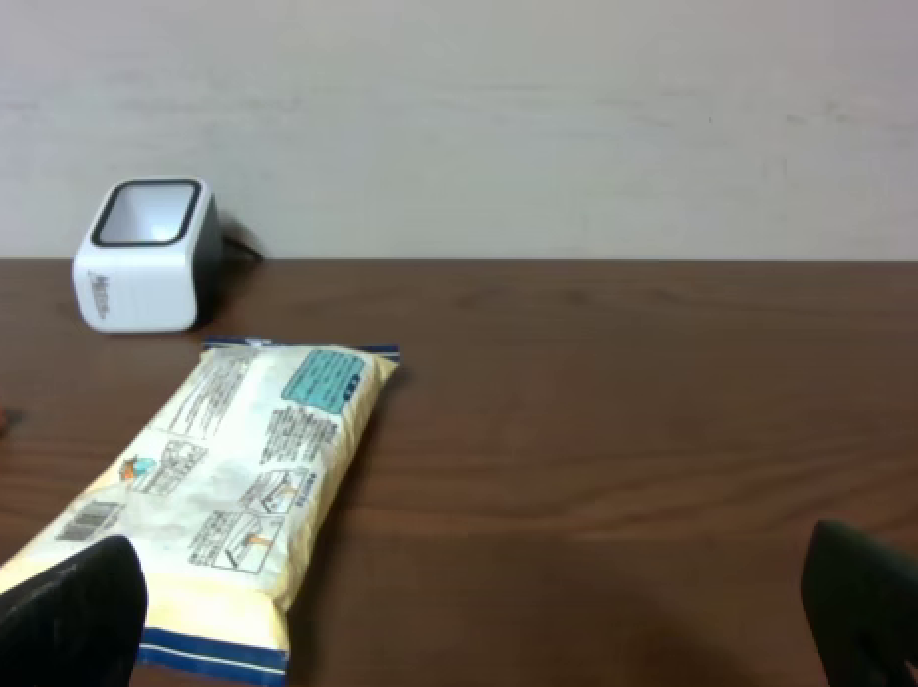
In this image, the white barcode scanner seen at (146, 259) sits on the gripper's left.
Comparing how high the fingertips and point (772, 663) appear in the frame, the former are higher.
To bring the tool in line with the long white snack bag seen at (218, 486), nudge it left.
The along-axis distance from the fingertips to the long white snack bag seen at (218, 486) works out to 17.0 centimetres.
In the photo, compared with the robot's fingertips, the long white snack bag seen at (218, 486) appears higher.
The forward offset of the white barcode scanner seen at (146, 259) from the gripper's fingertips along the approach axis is 37.8 centimetres.
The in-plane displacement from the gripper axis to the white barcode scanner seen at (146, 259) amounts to 23.1 centimetres to the left and 5.9 centimetres down.
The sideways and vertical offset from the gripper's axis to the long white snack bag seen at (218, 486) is 11.3 centimetres to the left and 10.5 centimetres down.
